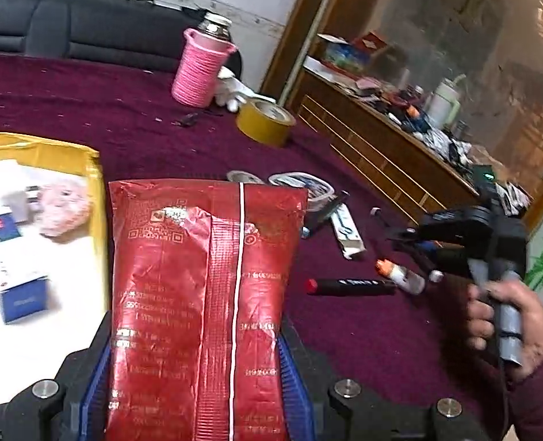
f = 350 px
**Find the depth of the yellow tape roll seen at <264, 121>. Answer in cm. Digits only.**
63.1

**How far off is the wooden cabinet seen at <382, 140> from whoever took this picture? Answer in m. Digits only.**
1.242

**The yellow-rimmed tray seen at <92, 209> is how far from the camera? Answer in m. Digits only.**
0.259

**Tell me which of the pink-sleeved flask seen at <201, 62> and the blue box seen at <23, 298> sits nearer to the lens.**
blue box

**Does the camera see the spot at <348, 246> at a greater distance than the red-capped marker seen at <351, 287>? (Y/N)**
Y.

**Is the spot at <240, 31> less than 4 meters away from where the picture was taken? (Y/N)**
Y.

